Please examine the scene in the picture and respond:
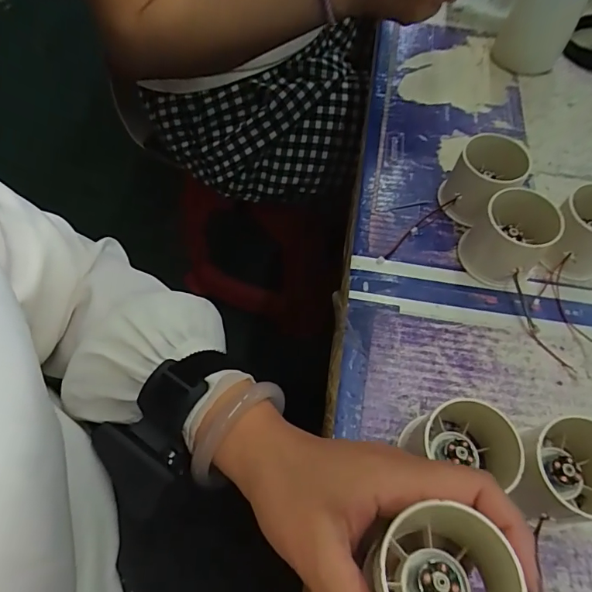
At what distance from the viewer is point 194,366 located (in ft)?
0.889

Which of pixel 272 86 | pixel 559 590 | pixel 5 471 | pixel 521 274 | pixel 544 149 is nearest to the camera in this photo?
pixel 5 471

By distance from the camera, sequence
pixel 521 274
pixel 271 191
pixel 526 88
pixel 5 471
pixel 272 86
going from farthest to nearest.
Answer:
1. pixel 271 191
2. pixel 272 86
3. pixel 526 88
4. pixel 521 274
5. pixel 5 471

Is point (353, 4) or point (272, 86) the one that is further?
point (272, 86)

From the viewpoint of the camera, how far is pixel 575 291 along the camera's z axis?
335 millimetres

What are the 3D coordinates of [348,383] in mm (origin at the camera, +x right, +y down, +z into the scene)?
(34, 57, 295)

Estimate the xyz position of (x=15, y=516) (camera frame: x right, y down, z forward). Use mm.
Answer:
(-117, 92, 187)

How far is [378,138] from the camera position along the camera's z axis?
1.360ft

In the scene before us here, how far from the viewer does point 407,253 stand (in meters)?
0.353

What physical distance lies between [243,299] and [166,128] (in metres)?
0.420

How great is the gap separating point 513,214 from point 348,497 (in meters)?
0.244

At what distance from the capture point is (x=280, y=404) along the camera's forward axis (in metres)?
0.272

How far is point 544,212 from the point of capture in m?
0.329

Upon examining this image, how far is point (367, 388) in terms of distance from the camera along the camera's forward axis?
0.296 meters

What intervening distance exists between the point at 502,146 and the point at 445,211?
6.2 centimetres

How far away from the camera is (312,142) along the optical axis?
0.590m

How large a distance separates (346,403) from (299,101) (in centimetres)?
41.5

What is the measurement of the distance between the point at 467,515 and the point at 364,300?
17.5 centimetres

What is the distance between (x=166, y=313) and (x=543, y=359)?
0.840 feet

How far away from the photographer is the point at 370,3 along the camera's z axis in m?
0.499

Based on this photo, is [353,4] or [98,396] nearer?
[98,396]

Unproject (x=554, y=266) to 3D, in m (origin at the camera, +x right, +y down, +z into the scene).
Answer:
(0.194, -0.022, 0.337)

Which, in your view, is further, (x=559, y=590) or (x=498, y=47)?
(x=498, y=47)
